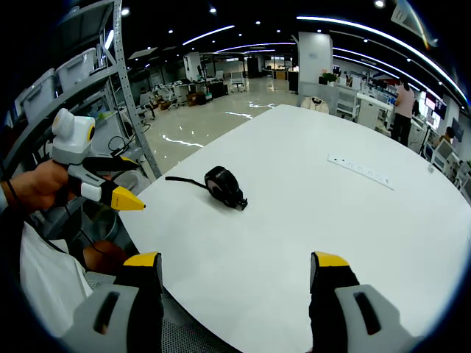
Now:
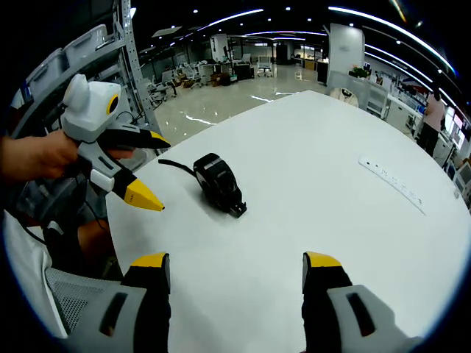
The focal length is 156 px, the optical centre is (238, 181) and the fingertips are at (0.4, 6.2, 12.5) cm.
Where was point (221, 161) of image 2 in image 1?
[227, 170]
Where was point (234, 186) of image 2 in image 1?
[237, 187]
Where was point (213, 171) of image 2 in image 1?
[223, 178]
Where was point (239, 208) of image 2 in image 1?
[242, 203]
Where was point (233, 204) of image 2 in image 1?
[238, 200]
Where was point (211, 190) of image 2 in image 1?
[222, 192]
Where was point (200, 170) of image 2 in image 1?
[212, 178]
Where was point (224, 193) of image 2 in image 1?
[231, 193]
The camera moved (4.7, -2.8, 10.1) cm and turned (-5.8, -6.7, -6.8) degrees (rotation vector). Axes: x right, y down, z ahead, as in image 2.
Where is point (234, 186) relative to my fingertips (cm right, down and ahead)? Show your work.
In image 1: (237, 187)
Lens distortion: small
Without the rotation = (237, 187) rotated by (5.8, 6.7, 6.8) degrees = (256, 172)
Disparity in x = 256 - 234 = 22 px
Pixels from centre = 256 - 238 = 18 px
Depth = (focal length * move right - pixels from centre * move ahead) / disparity = (156 * 4.7 - 18 * 10.1) / 22 = (733.2 - 181.8) / 22 = 551.4 / 22 = 25.1 cm
Right of the camera = (x - centre x) * depth / focal length = (234 - 238) * 25.1 / 156 = -0.6 cm
Down from the camera = (y - centre y) * depth / focal length = (186 - 181) * 25.1 / 156 = 0.8 cm
Offset = (right, down, depth) - fingertips = (-0.6, 0.8, 25.1) - (0.4, 6.2, 12.5) = (-1.0, -5.4, 12.6) cm
If I closed now, would that point be between the fingertips? no
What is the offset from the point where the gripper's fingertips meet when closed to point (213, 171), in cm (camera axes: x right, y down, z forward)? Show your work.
In image 1: (223, 178)
Lens distortion: small
Without the rotation = (223, 178) rotated by (5.8, 6.7, 6.8) degrees = (243, 161)
Disparity in x = 243 - 213 = 30 px
Pixels from centre = 243 - 238 = 5 px
Depth = (focal length * move right - pixels from centre * move ahead) / disparity = (156 * 4.7 - 5 * 10.1) / 30 = (733.2 - 50.5) / 30 = 682.7 / 30 = 22.8 cm
Right of the camera = (x - centre x) * depth / focal length = (213 - 238) * 22.8 / 156 = -3.7 cm
Down from the camera = (y - centre y) * depth / focal length = (171 - 181) * 22.8 / 156 = -1.5 cm
Offset = (right, down, depth) - fingertips = (-3.7, -1.5, 22.8) - (0.4, 6.2, 12.5) = (-4.1, -7.7, 10.3) cm
If I closed now, would that point be between the fingertips? no
